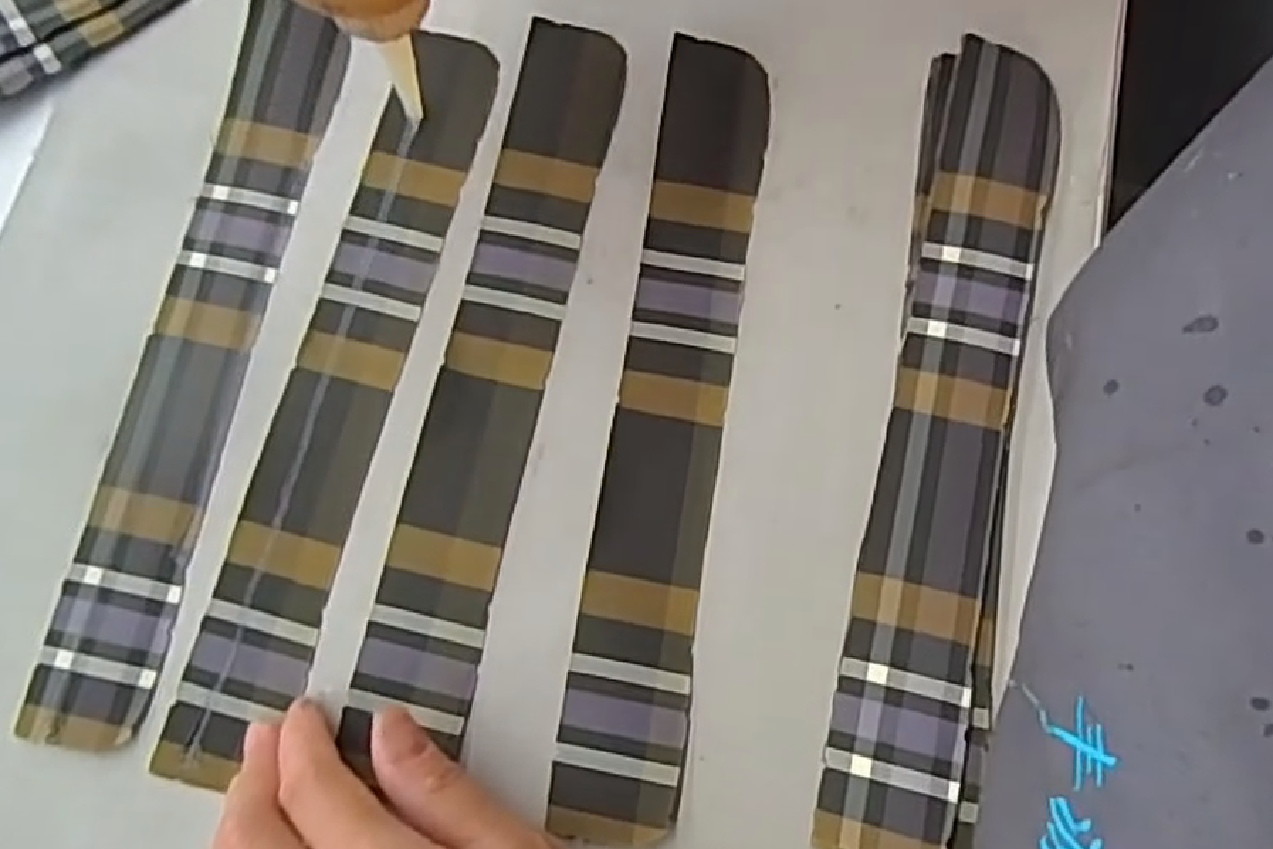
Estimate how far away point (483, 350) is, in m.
0.323
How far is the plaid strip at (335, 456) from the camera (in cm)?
32.4
